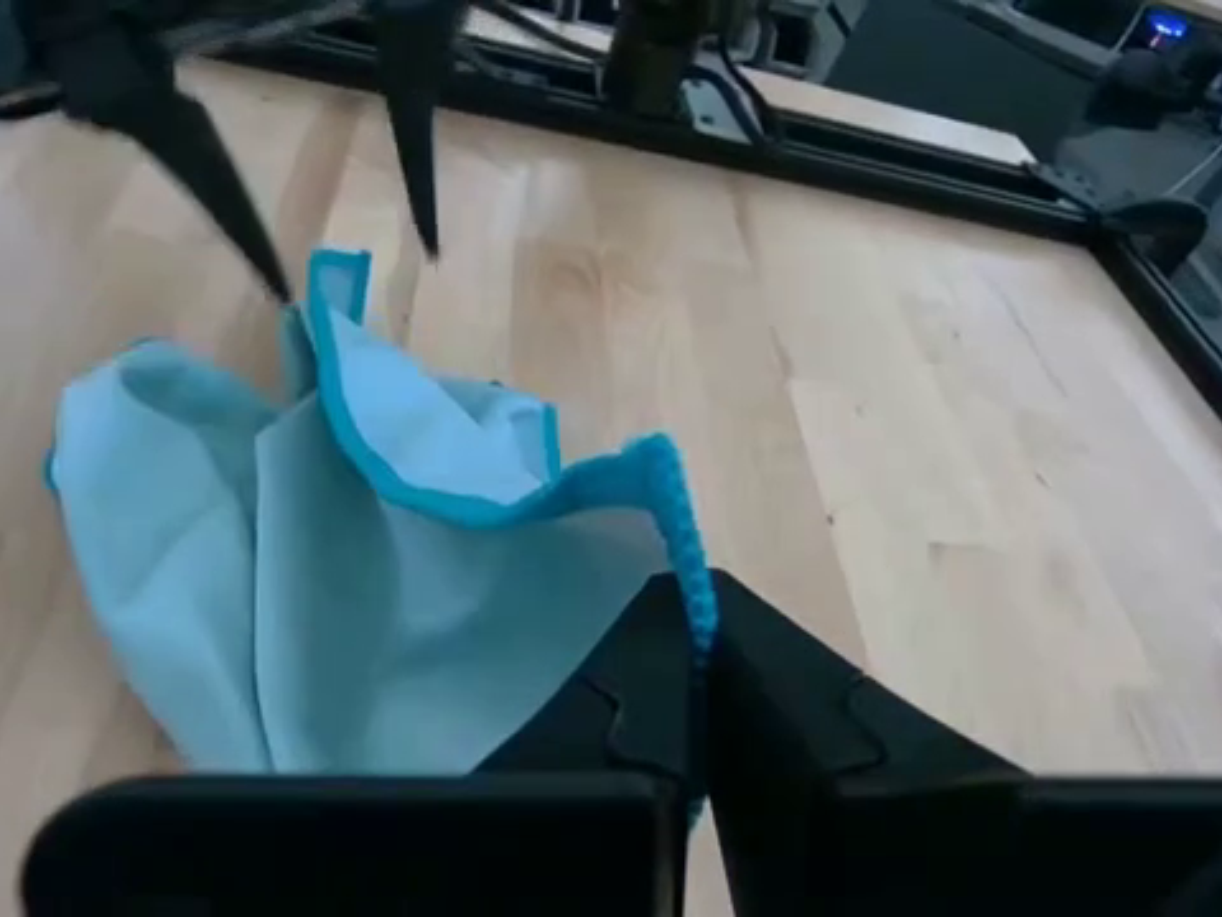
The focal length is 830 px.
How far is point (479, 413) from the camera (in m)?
0.328
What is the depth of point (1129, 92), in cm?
258.1
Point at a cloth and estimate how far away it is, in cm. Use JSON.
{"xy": [360, 571], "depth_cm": 25.2}
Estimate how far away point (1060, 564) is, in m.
0.382
